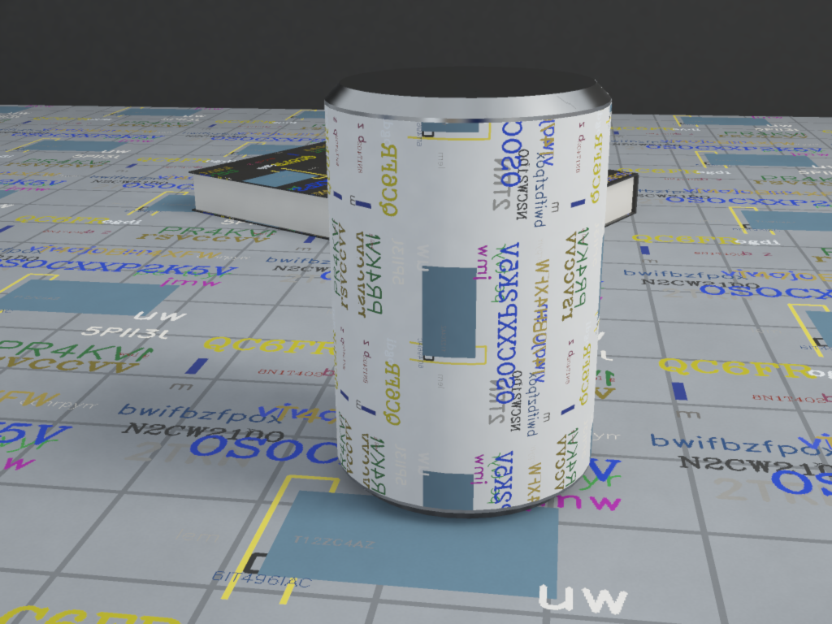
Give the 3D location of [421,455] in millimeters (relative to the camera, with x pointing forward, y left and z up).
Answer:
(258, -1, -37)

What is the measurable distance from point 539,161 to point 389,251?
0.137ft

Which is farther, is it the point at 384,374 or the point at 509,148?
the point at 384,374

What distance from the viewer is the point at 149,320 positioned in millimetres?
411

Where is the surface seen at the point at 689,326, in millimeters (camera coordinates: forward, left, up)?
(401, -109, -6)

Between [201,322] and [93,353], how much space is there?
0.047 meters

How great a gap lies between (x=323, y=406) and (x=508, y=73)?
0.126 m

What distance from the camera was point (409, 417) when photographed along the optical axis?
0.256m

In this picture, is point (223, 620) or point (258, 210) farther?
point (258, 210)

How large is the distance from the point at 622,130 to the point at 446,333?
0.627 meters

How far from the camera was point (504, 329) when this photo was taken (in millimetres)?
245

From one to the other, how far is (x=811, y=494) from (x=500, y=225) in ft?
0.397

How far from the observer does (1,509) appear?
0.895ft

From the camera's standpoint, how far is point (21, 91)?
3.233 ft

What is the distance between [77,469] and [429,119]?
15.0cm

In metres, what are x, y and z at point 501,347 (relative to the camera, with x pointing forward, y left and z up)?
(0.246, -0.021, -0.009)

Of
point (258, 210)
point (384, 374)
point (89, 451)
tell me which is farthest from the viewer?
point (258, 210)

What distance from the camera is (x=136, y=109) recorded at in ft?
3.146

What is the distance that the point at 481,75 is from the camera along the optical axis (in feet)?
0.882

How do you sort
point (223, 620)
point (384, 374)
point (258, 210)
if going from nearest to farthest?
point (223, 620)
point (384, 374)
point (258, 210)

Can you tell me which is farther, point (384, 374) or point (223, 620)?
point (384, 374)

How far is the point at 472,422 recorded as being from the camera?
252mm

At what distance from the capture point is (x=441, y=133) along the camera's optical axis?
0.229 m
